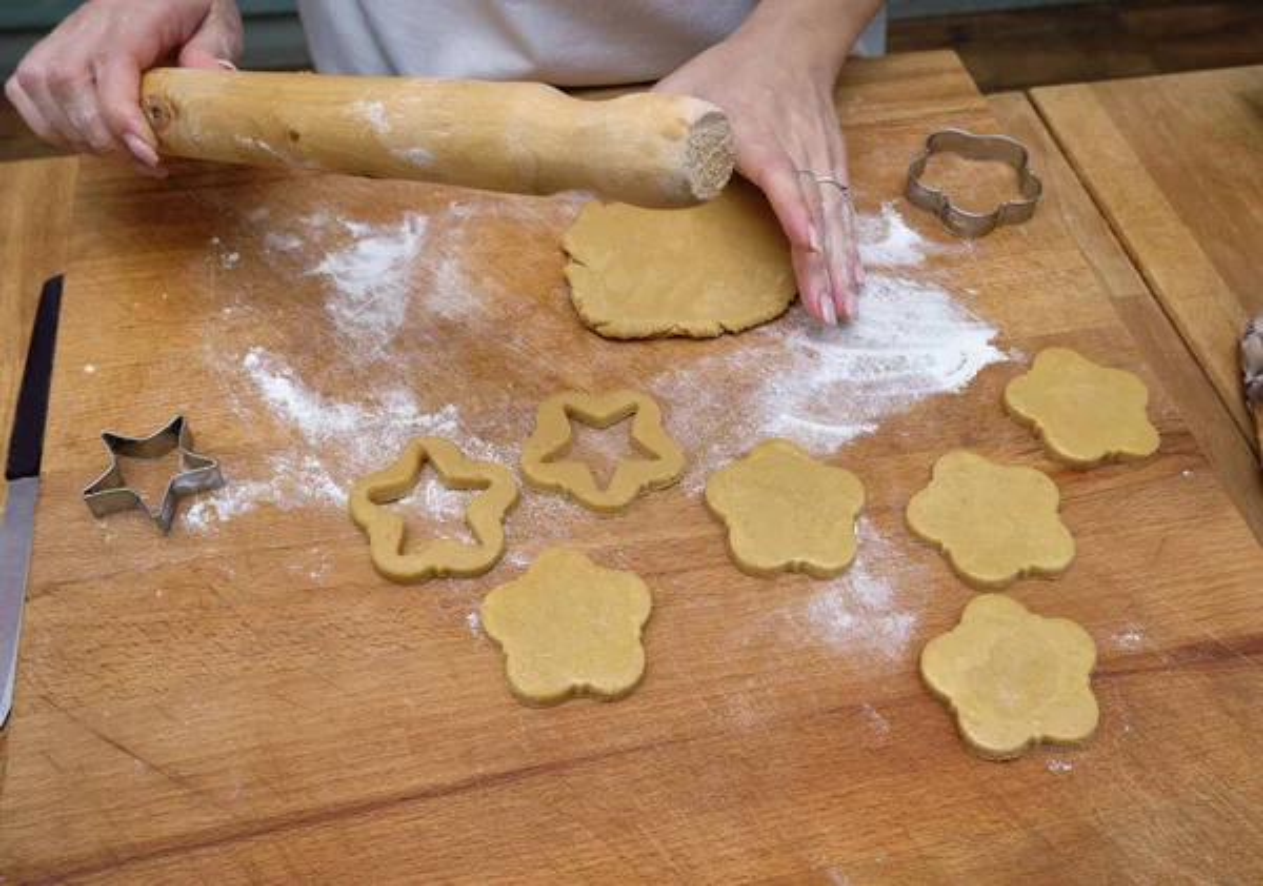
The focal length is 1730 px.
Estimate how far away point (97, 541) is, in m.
0.82
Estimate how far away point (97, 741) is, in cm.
74.9
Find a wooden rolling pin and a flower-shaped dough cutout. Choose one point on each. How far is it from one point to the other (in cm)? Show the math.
Wooden rolling pin: at (449, 133), depth ≈ 76.7 cm
Flower-shaped dough cutout: at (569, 630), depth ≈ 78.0 cm
Offset in the image plane ≈ 22.8 cm
Depth offset = 78.0 - 76.7 = 1.3 cm
Distance = sqrt(offset in the image plane^2 + depth offset^2) = sqrt(22.8^2 + 1.3^2) = 22.8 cm
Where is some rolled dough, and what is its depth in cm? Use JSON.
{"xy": [680, 268], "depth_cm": 92.6}
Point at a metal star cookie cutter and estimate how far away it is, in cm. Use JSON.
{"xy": [148, 451], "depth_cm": 85.4}
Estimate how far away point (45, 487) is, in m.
0.83
